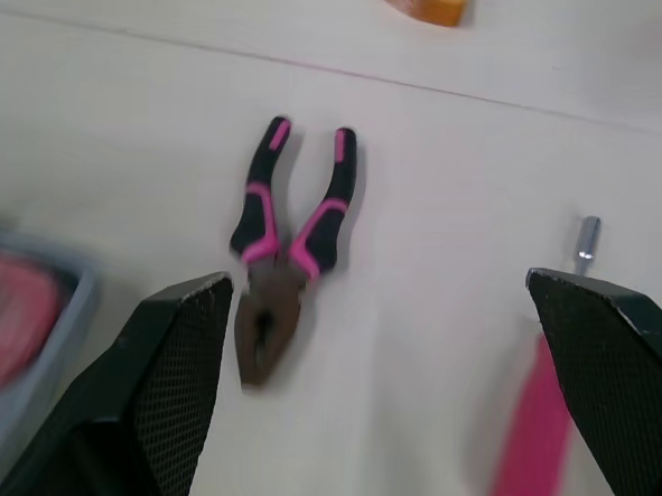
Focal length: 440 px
How far back from the lens is the point at (342, 411)? Use mm.
=> 180 mm
Tell me if the point at (178, 39) is farther away than the point at (572, 292). Return a boolean.
=> True
Let me check the distance from the point at (178, 39) to the point at (342, 411). Use mm.
=> 261 mm
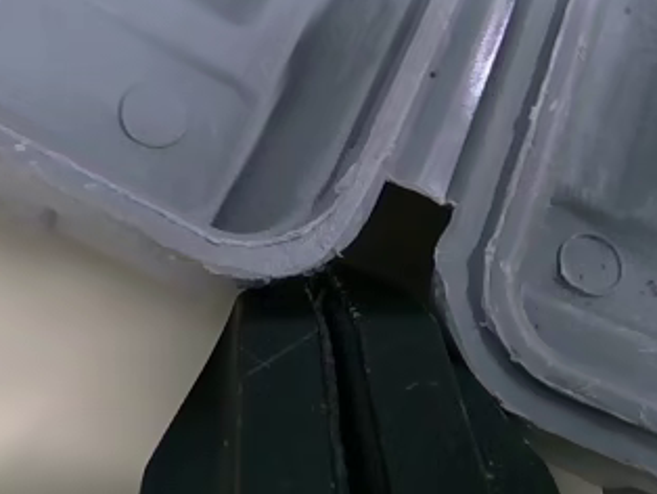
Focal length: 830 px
How far back from the lens is the point at (545, 174)? Use mm.
=> 91 mm
Tell me if the point at (337, 53) is farther away than the point at (99, 189). Return a boolean.
=> True
Let me check the distance from the point at (323, 352) to the point at (455, 109). Use mm.
=> 34 mm
